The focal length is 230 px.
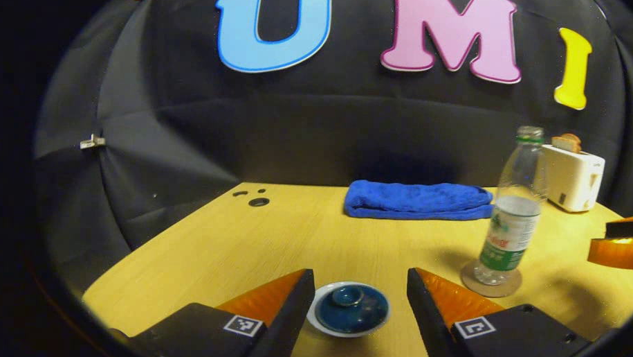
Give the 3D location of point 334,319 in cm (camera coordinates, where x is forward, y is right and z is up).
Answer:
(15.3, 0.8, -13.8)

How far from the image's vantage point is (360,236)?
14.68 inches

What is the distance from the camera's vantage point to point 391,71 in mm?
400

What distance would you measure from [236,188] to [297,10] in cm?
58.7

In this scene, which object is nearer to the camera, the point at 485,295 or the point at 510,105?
the point at 485,295

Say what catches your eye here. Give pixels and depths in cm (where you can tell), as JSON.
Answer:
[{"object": "wooden table", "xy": [274, 244], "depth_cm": 36.8}, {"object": "round coaster", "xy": [492, 291], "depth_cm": 17.4}, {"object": "teacup", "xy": [350, 309], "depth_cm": 15.8}, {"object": "clear water bottle", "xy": [512, 222]}, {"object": "folded blue towel", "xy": [418, 201], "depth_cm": 45.1}]

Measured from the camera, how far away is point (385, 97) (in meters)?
0.436

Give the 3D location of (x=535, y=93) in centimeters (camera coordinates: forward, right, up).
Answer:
(30.0, 53.7, 24.4)

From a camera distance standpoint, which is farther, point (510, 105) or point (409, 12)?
point (510, 105)

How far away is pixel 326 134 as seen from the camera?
1.697 feet

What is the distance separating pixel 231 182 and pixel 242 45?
46.5 centimetres

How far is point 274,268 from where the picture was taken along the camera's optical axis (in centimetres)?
30.1

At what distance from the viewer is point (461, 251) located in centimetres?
27.5

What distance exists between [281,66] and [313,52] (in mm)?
80

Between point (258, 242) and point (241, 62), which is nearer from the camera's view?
point (258, 242)

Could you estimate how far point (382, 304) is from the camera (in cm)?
16.3

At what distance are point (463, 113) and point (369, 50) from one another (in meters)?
0.272

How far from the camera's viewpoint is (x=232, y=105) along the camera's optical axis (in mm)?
521
